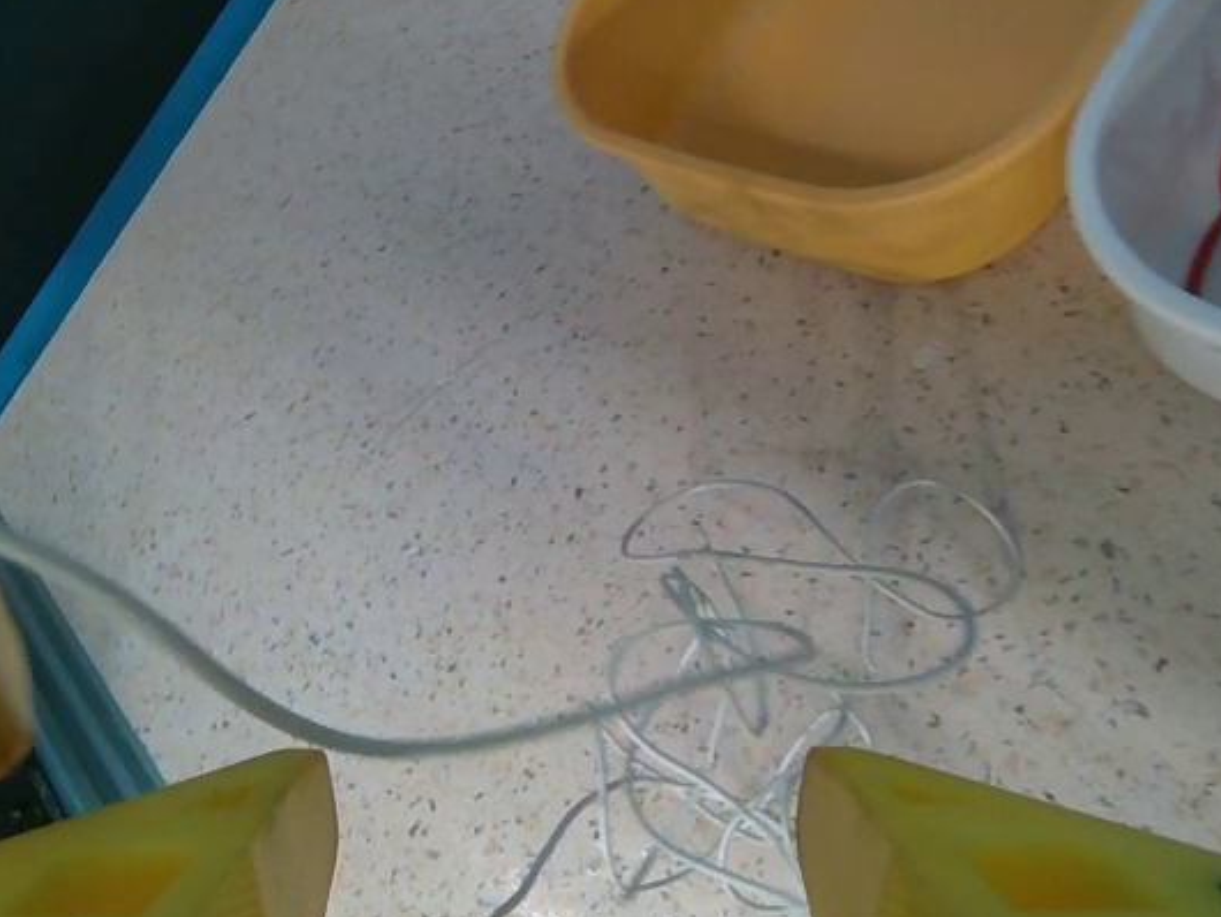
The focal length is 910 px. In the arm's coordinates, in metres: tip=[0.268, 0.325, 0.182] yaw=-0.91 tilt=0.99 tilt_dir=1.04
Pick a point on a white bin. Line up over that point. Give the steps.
White bin: pixel (1155, 123)
Going straight down, the gripper lands at: (895, 840)
Offset right in the image ≈ 0.093 m
Offset up in the image ≈ 0.154 m
Image right, in the arm's axes = (cos(yaw), sin(yaw)) = (cos(-0.91), sin(-0.91)) = (0.614, -0.790)
Image up, in the arm's axes = (-sin(yaw), cos(yaw)) = (0.790, 0.614)
Move = offset right × image right + offset up × image up = 0.093 × (0.614, -0.790) + 0.154 × (0.790, 0.614) = (0.179, 0.021) m
Target = tip + move = (0.268, 0.325) + (0.179, 0.021) = (0.447, 0.346) m
Distance to move = √(0.179² + 0.021²) = 0.180 m
Lined up before moving (within 0.02 m)? 0.180 ≥ 0.02, so no
